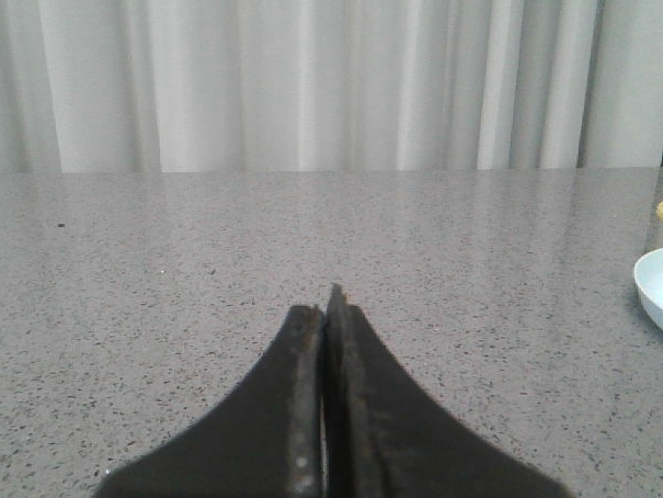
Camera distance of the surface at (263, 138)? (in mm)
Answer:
709 mm from the camera.
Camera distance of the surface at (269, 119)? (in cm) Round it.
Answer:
Estimated at 70 cm.
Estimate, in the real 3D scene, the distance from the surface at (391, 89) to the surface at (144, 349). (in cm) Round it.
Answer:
~49 cm
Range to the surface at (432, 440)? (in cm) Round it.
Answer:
Somewhere near 7 cm.
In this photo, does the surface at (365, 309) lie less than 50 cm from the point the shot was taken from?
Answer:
yes
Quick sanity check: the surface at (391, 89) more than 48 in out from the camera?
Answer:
no
